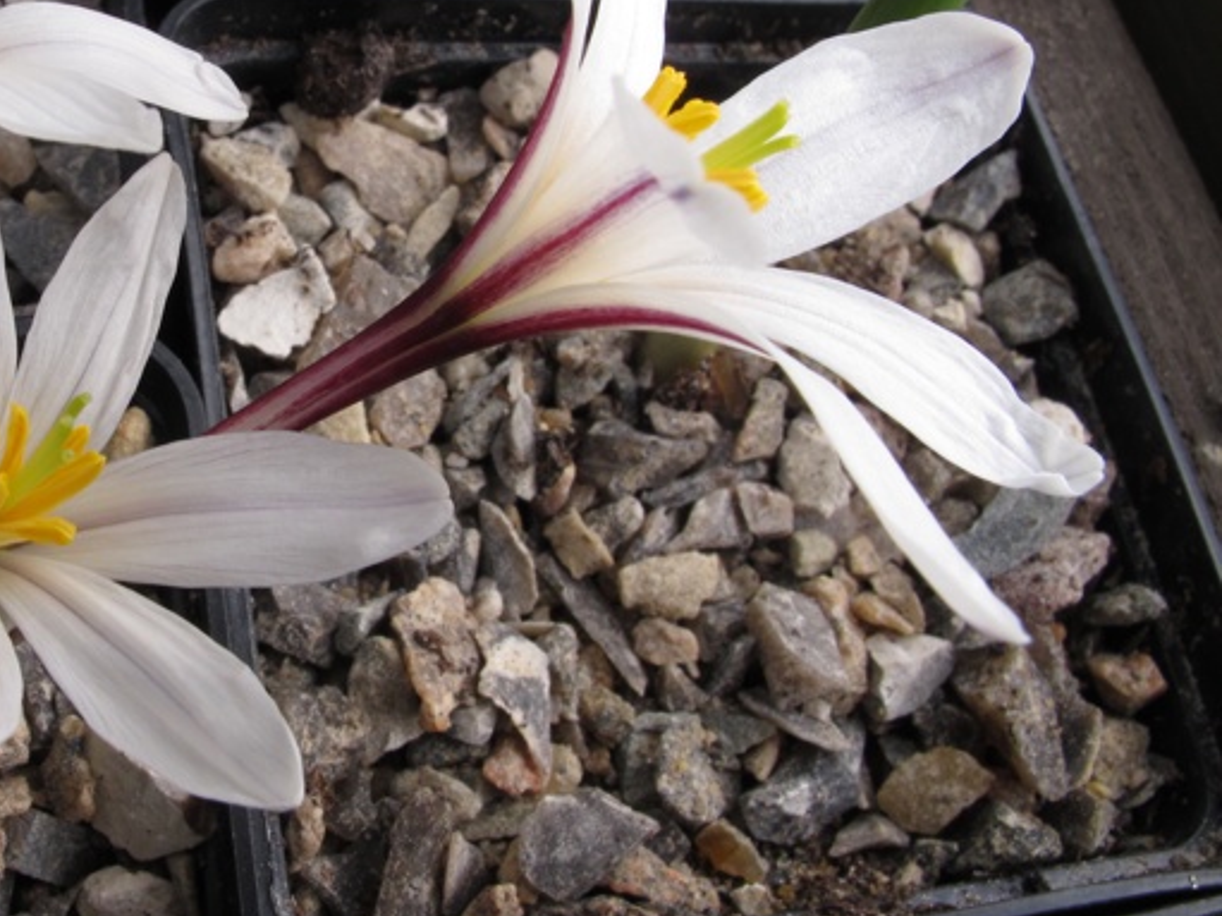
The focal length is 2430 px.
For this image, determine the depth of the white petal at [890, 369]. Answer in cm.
I'd estimate 16 cm.

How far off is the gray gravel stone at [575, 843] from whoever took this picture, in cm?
21 cm or so.

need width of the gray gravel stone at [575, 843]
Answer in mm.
roughly 8 mm

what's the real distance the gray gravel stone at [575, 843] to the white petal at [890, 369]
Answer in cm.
I get 7 cm.

